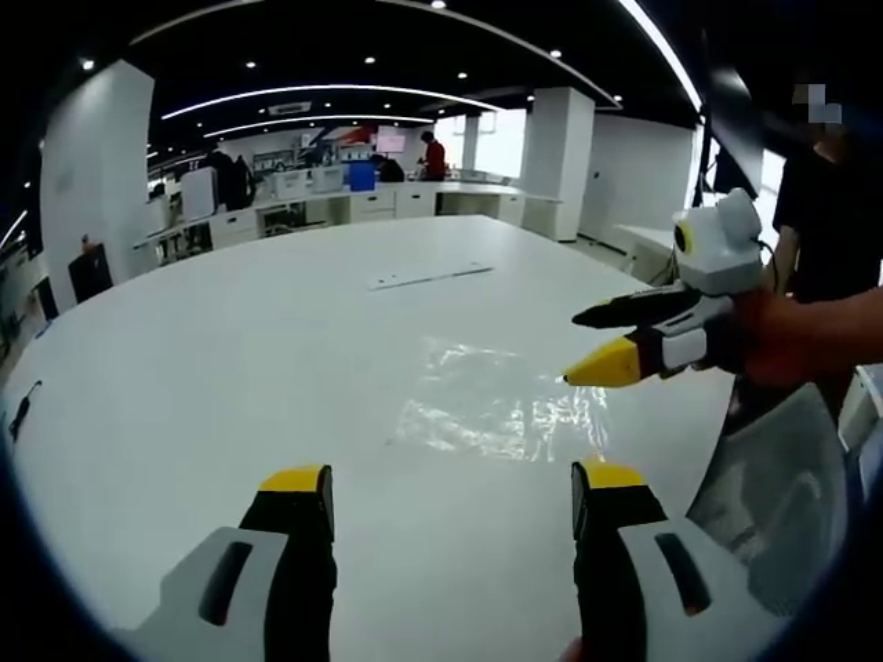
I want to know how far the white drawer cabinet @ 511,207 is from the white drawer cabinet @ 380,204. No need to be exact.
167 centimetres
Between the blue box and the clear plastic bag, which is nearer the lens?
the clear plastic bag
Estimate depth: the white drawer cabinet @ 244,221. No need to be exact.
167 centimetres
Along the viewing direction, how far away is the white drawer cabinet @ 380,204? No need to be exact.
236 centimetres
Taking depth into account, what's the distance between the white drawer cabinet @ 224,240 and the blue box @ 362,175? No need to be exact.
129 centimetres
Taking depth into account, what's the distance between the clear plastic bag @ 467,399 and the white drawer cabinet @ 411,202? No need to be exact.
262 centimetres
